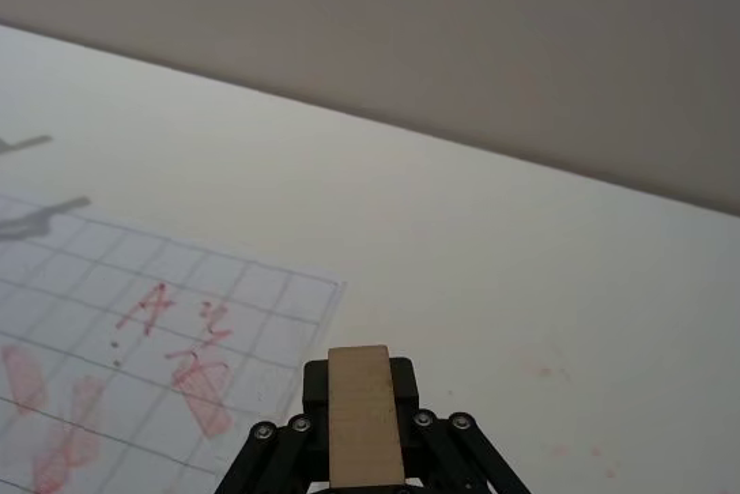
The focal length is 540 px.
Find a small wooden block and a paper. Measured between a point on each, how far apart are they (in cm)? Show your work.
Small wooden block: pixel (362, 421), depth ≈ 14.2 cm
Paper: pixel (98, 361), depth ≈ 24.8 cm
Gap across the image ≈ 11.9 cm
Depth gap = 24.8 − 14.2 = 10.6 cm
Straight-line distance = √(gap across the image² + depth gap²) = √(11.9² + 10.6²) = 15.9 cm
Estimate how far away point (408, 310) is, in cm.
29.3
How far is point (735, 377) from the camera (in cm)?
27.1
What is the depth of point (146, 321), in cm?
26.7
